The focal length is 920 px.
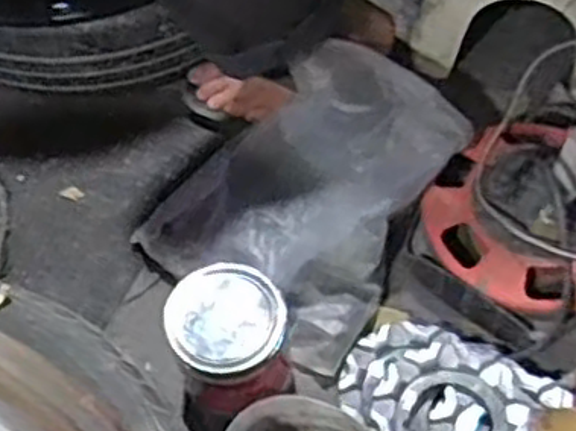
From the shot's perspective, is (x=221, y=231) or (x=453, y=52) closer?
(x=221, y=231)

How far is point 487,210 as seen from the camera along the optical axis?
87.0 centimetres

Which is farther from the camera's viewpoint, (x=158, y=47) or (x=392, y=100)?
(x=158, y=47)

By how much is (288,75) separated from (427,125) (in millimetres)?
206

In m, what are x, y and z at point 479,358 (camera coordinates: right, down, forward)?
(0.170, 0.128, 0.844)

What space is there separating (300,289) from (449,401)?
168mm

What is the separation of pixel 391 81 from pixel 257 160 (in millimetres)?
155

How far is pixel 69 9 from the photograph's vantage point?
3.231ft

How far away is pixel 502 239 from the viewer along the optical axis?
2.786 ft

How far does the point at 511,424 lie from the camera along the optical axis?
0.817m

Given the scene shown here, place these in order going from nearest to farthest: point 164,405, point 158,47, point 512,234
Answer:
point 164,405
point 512,234
point 158,47

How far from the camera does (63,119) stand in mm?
1088

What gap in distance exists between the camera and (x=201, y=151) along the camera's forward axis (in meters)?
1.026

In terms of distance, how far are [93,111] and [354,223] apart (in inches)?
15.16

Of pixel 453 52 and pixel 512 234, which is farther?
pixel 453 52

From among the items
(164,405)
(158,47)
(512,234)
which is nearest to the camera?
(164,405)

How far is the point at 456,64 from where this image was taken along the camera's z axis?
1.047m

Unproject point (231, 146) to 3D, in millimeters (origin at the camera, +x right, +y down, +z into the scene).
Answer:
(-59, -72, 960)

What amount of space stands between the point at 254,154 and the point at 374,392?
262mm

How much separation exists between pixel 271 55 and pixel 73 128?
0.318 metres

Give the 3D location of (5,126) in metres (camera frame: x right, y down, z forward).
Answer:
(-0.339, -0.107, 1.085)

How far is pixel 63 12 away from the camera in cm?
97.2

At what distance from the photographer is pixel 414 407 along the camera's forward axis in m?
0.839
